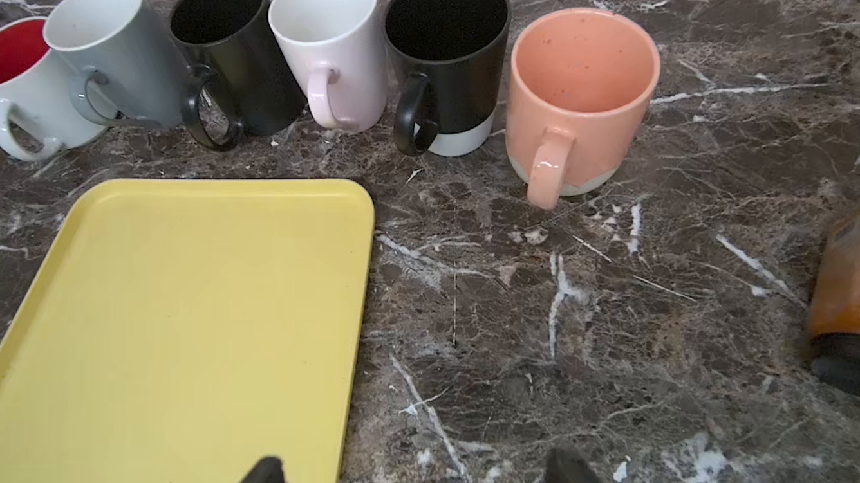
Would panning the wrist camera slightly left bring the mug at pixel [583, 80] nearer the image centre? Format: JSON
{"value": "no"}
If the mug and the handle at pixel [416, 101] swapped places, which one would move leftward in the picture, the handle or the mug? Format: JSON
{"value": "the mug"}
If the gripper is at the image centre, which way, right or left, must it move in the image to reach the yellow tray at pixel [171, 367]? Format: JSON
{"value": "left"}
